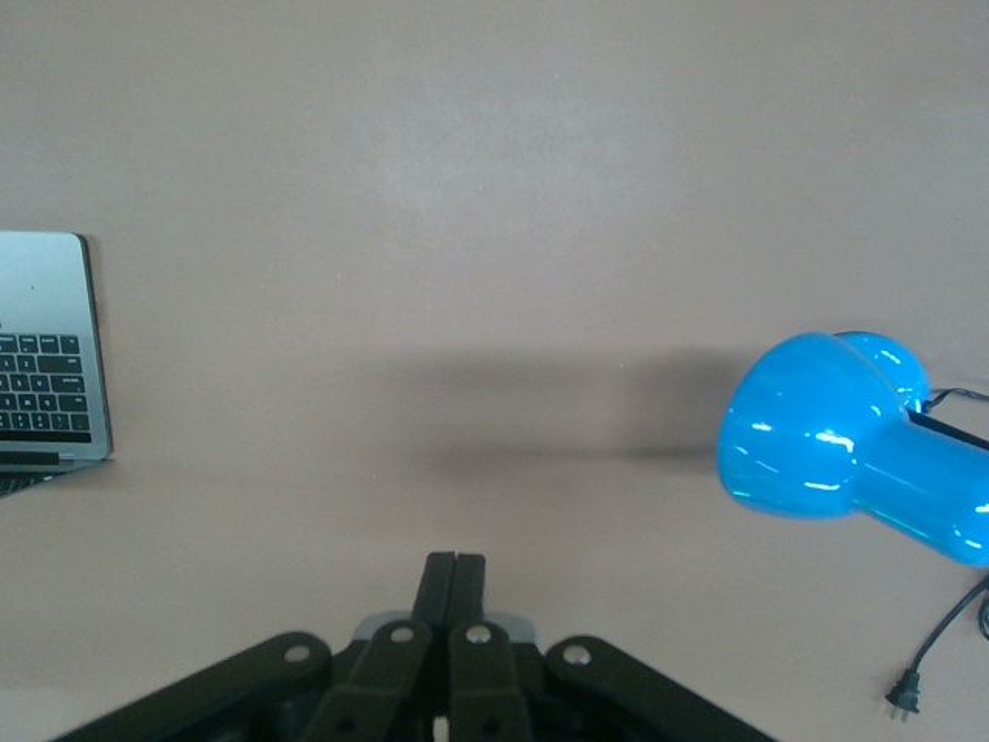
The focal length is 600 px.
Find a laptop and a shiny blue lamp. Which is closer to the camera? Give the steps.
Laptop: at (53, 393), depth ≈ 55.4 cm
Shiny blue lamp: at (829, 436), depth ≈ 31.8 cm
Comparison: 31.8 < 55.4
Closer: shiny blue lamp
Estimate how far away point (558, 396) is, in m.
0.558
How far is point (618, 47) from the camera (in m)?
0.494
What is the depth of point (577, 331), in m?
0.545
